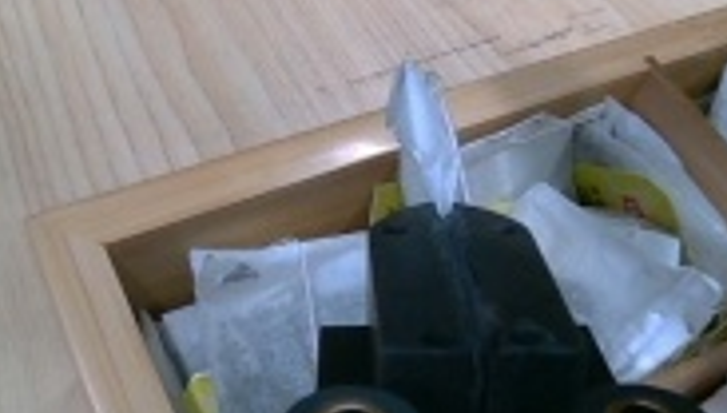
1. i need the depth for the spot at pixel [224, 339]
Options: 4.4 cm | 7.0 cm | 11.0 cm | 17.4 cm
17.4 cm
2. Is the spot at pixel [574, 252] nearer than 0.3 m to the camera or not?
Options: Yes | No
Yes
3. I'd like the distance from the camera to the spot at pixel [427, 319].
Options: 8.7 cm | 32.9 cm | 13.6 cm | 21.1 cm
8.7 cm
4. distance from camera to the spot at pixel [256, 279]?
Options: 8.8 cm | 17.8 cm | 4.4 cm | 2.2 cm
17.8 cm
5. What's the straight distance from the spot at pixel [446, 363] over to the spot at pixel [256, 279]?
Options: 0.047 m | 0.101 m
0.101 m
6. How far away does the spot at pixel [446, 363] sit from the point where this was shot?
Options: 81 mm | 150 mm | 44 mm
81 mm
